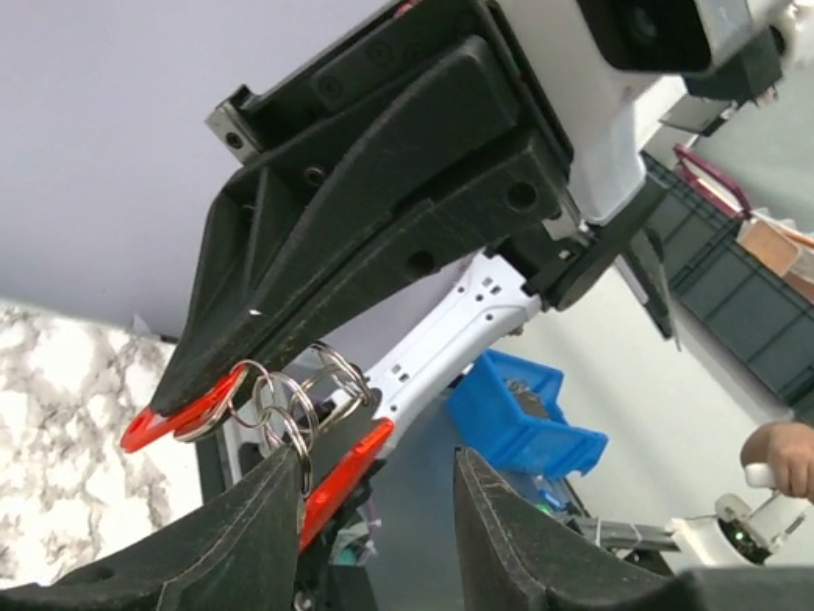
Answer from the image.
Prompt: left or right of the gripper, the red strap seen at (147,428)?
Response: Left

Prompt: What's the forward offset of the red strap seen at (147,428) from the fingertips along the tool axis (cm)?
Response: 1.6 cm

